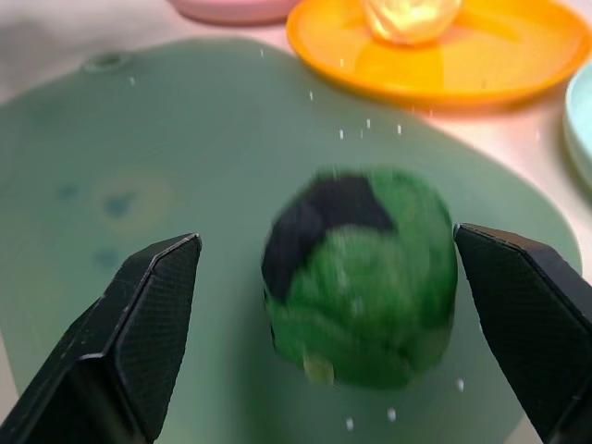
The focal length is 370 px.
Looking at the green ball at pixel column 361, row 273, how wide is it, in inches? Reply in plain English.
The green ball at pixel column 361, row 273 measures 1.9 inches across.
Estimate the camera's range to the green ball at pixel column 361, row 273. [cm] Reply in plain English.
Relative to the camera, the green ball at pixel column 361, row 273 sits at a depth of 8.2 centimetres.
